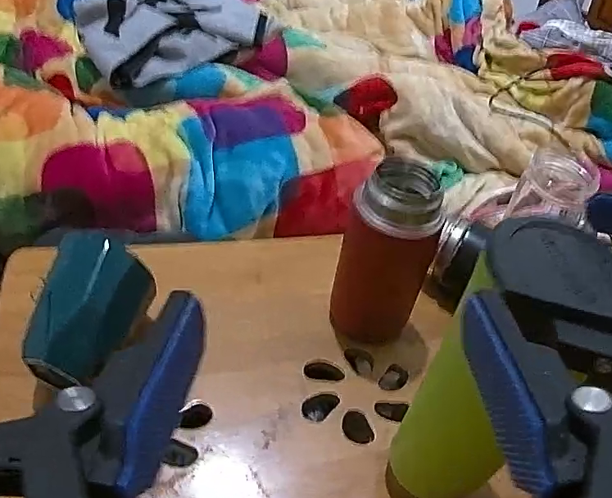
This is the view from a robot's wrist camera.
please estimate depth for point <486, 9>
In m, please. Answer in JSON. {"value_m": 0.947}
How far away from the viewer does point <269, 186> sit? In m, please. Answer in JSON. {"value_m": 0.600}
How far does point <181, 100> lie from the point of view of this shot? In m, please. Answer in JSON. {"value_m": 0.712}
